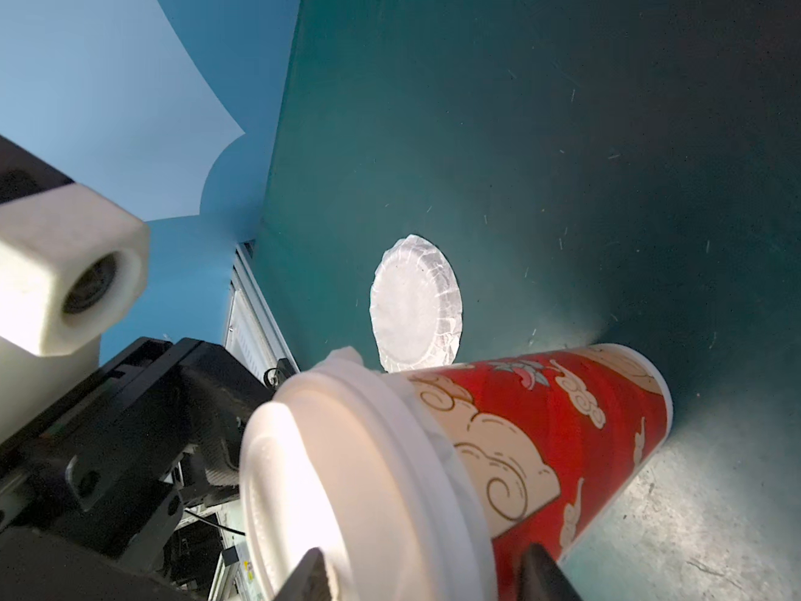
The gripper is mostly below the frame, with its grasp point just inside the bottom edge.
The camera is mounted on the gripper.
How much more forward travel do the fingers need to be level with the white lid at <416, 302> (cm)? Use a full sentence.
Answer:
The remaining forward travel before the fingers are even with the white lid at <416, 302> is 24.2cm.
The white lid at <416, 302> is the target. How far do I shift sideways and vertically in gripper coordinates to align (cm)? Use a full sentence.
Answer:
To line the gripper up with the white lid at <416, 302> in its own frame, it should move 0.1cm to the left and 3.0cm down.
